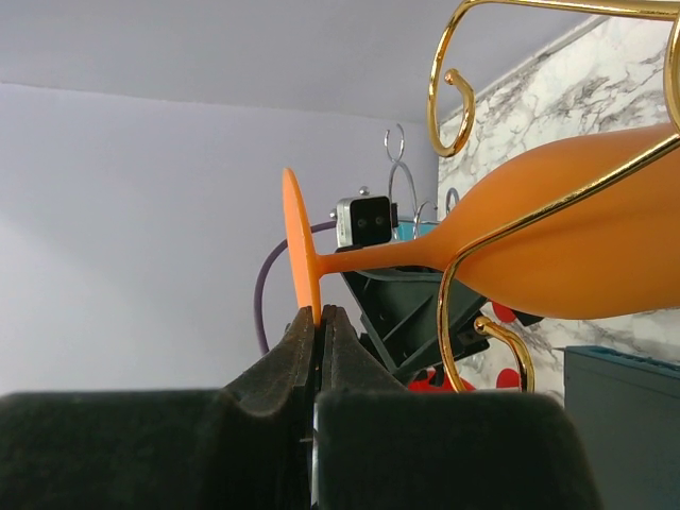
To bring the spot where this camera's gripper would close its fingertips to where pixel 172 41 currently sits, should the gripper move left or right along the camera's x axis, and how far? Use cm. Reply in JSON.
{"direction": "left", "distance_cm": 25.2}

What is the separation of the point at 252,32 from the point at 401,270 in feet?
1.606

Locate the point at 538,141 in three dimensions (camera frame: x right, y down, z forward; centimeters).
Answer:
(28.3, -16.9, 60.1)

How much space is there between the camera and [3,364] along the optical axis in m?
0.782

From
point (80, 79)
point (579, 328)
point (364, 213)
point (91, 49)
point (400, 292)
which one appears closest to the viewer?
point (400, 292)

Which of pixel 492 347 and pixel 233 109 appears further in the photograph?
pixel 233 109

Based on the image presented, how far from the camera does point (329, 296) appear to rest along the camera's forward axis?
2.995 ft

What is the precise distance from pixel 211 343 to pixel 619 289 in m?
0.827

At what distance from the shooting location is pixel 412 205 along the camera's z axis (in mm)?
947

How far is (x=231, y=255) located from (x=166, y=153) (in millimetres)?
244

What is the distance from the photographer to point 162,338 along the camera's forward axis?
0.842m

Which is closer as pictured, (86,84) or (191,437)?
(191,437)

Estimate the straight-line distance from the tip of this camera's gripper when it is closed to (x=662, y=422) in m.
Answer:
0.385

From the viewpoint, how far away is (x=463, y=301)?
0.742ft

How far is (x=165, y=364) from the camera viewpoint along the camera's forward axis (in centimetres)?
84.3

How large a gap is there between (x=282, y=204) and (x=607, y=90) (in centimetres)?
60.5

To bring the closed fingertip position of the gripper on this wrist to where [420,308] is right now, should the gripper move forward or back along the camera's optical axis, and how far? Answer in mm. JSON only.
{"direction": "forward", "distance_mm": 102}

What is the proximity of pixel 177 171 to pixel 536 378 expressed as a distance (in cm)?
75.0

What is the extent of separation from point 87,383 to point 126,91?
0.579 meters

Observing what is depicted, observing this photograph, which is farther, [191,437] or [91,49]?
[91,49]

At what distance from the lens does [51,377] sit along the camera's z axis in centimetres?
79.9

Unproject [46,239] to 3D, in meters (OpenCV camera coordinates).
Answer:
(-0.575, -0.036, 0.797)

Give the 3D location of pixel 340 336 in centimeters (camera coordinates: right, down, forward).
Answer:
(-0.1, 2.0, 10.9)

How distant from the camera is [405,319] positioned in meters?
0.258

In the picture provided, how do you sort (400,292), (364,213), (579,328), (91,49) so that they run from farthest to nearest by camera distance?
(91,49)
(579,328)
(364,213)
(400,292)

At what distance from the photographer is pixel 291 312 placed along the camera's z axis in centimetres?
89.2

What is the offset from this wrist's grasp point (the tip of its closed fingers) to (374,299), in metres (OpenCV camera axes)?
(0.027, 0.008, 0.134)
